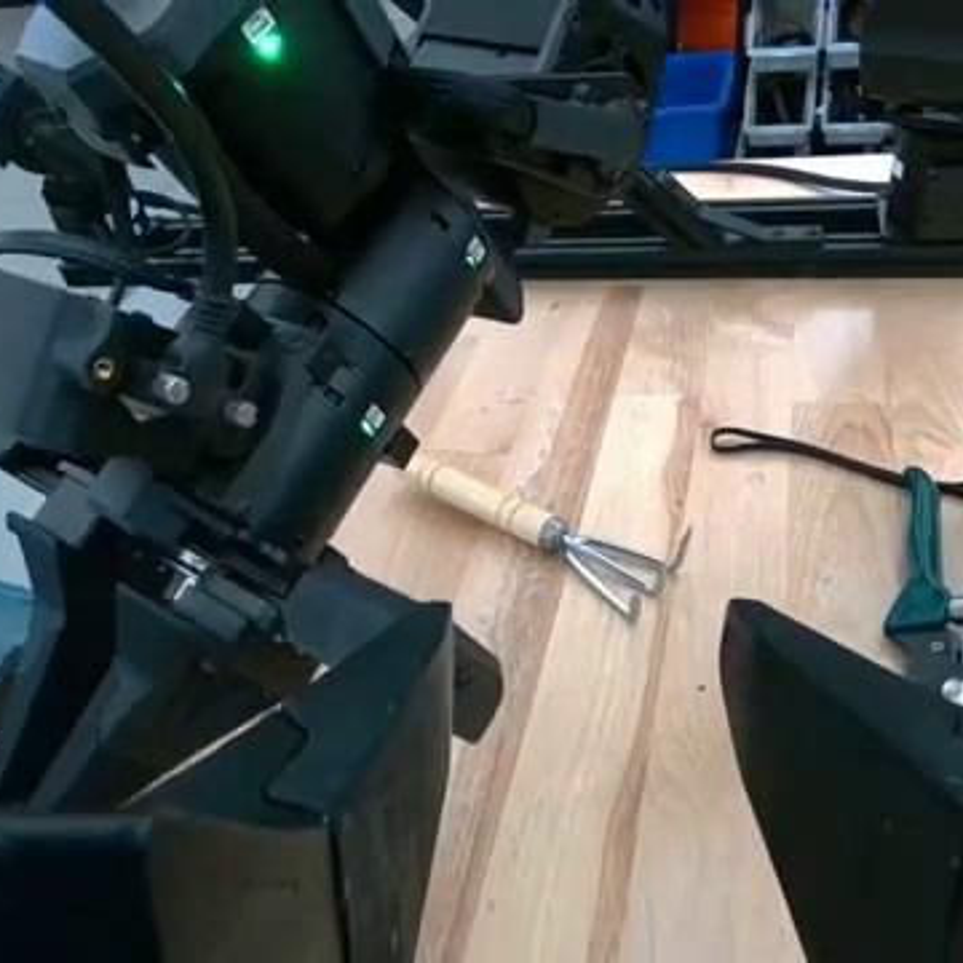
Distance from the claw tips to the small rake at 560,544 is estimated at 28.5cm.
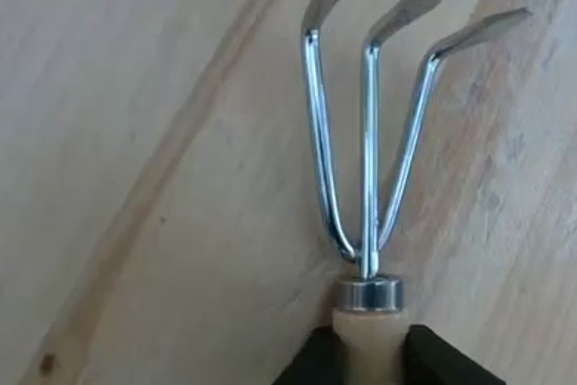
Distance from the claw tips to the rake at 370,166 is estimated at 4.1cm.
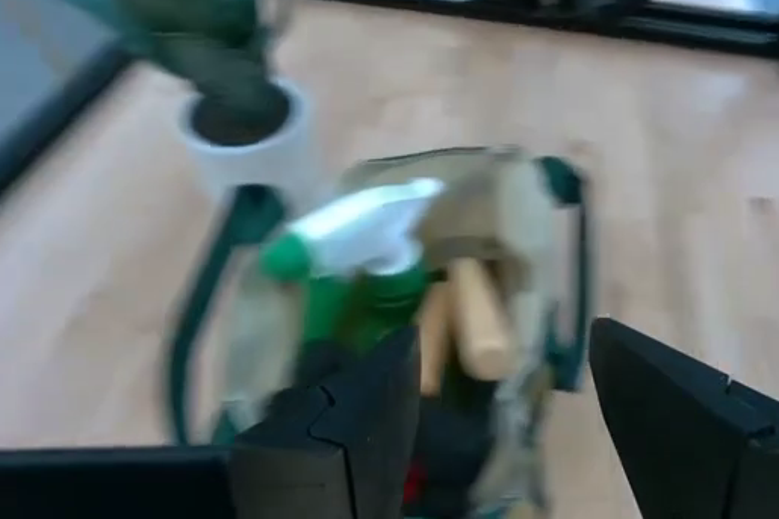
Distance from the claw tips to the green spray bottle at 347,262 is estimated at 10.8cm.
